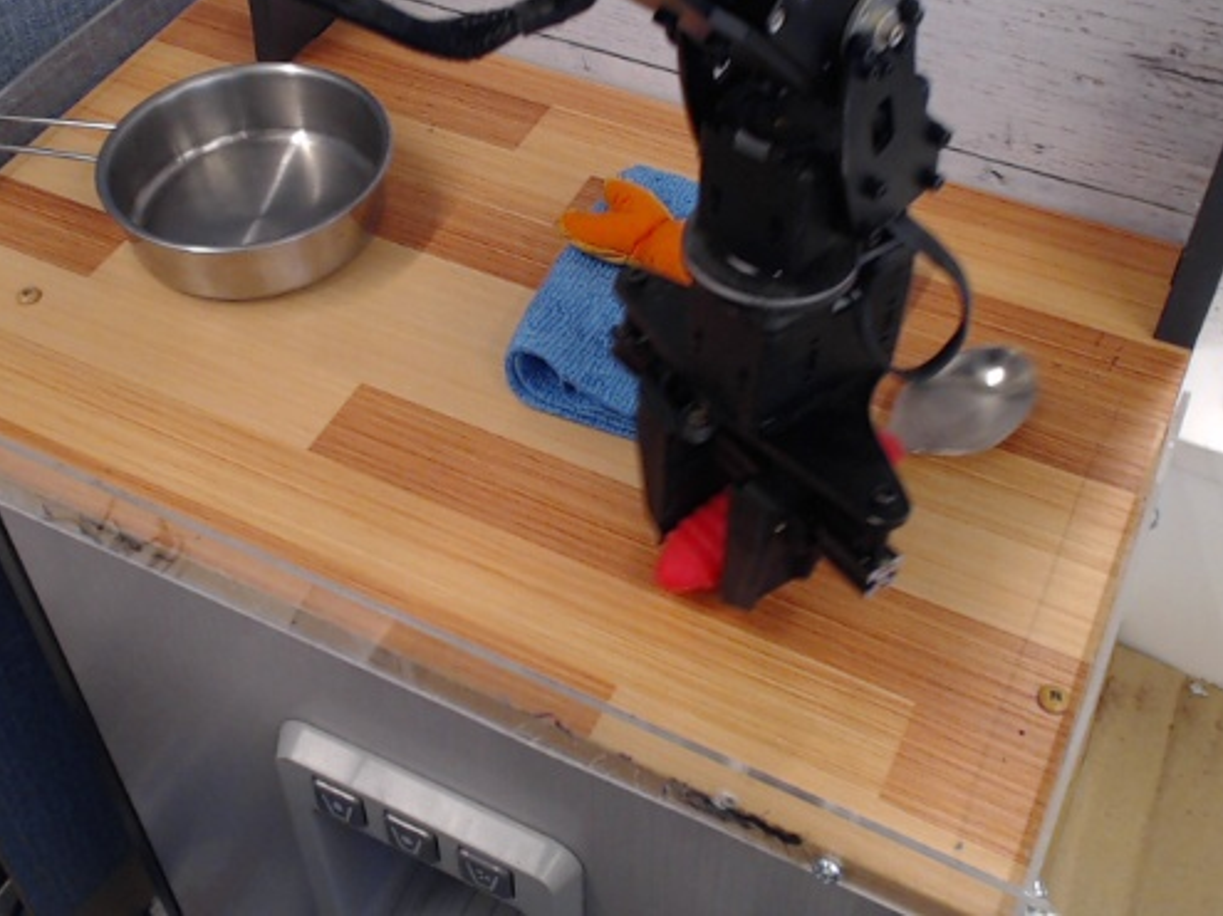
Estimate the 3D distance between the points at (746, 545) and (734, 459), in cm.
2.2
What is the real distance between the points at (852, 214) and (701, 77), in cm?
4.3
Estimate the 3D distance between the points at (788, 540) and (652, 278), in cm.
7.8
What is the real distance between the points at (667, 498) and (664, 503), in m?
0.002
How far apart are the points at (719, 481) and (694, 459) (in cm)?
1.8
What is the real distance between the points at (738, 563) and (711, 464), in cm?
3.5
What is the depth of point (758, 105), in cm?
31.9
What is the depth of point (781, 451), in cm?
35.3
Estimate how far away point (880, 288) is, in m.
0.35
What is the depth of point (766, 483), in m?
0.36
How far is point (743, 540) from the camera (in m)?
0.38
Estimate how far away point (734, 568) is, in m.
0.39
